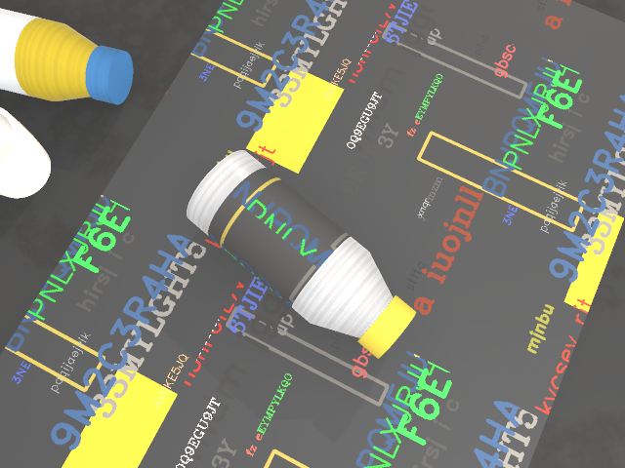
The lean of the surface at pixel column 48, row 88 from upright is 18°.
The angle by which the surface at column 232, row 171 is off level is 18°.
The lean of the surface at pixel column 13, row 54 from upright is 63°.
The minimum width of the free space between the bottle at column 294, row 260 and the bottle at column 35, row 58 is 8.0 centimeters.
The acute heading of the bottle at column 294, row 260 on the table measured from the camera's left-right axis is 40°.
